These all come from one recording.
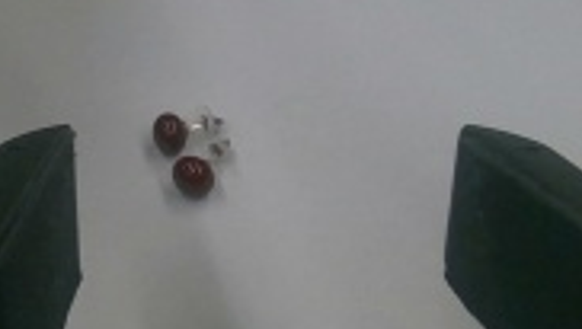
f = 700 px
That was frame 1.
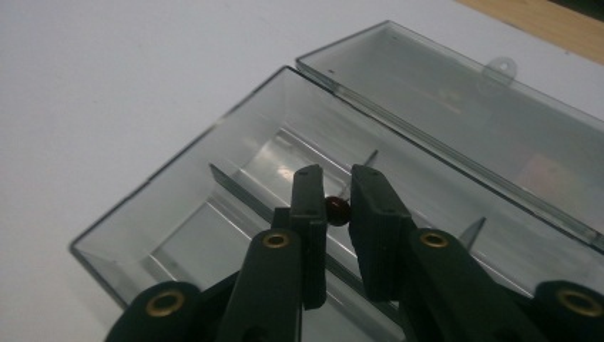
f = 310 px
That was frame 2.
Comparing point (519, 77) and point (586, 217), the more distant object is point (519, 77).
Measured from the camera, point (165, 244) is 0.16 m away.
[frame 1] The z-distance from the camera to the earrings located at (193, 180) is 0.18 m.
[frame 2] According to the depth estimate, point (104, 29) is 0.24 m from the camera.
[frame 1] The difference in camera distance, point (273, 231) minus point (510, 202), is 0.09 m.
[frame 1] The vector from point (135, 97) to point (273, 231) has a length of 0.06 m.
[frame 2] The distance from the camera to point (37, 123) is 0.19 m.
